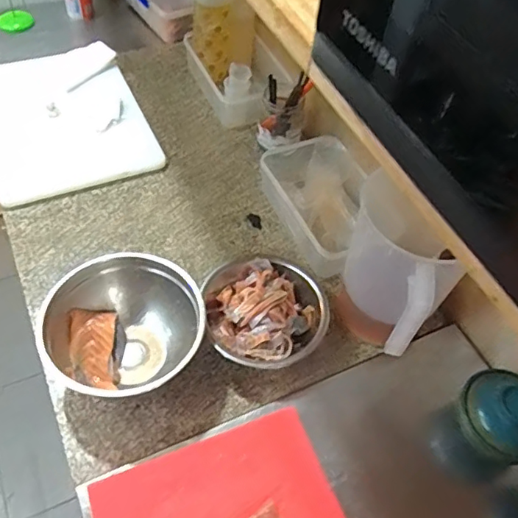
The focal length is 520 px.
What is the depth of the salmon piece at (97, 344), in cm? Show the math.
Edge pixels: (95, 310), (95, 388)
Real size: about 11.0 cm
Apparent size = 388 - 310 = 78 px
Depth = focal length * real size / apparent size = 520 * 11.0 / 78 = 73.3 cm
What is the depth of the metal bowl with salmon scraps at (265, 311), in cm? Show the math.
Edge pixels: (206, 311), (330, 312)
Real size: about 18.3 cm
Apparent size = sqrt((330 - 206)^2 + (312 - 311)^2) = 124 px
Depth = focal length * real size / apparent size = 520 * 18.3 / 124 = 76.7 cm
